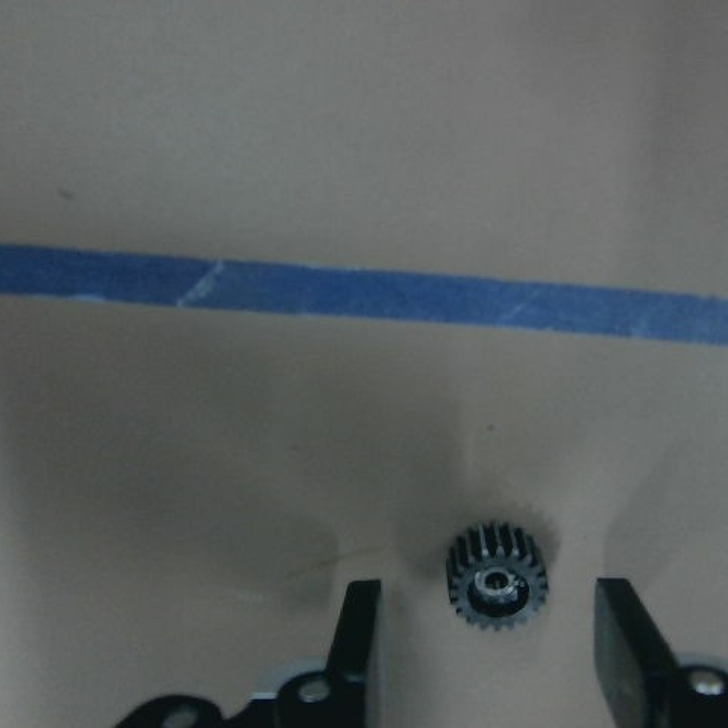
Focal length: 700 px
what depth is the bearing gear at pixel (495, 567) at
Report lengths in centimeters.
Approximately 15.1 cm
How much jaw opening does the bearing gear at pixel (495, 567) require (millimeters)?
Approximately 21 mm
